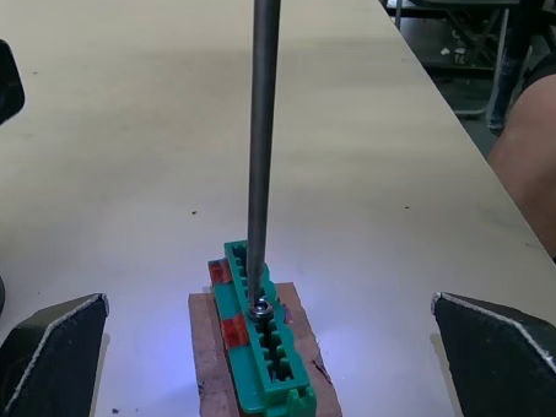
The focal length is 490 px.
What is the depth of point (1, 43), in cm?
7.9
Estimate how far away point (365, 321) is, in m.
0.12
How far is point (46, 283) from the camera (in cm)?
12.6
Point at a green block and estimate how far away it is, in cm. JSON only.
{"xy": [274, 388], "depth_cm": 8.4}
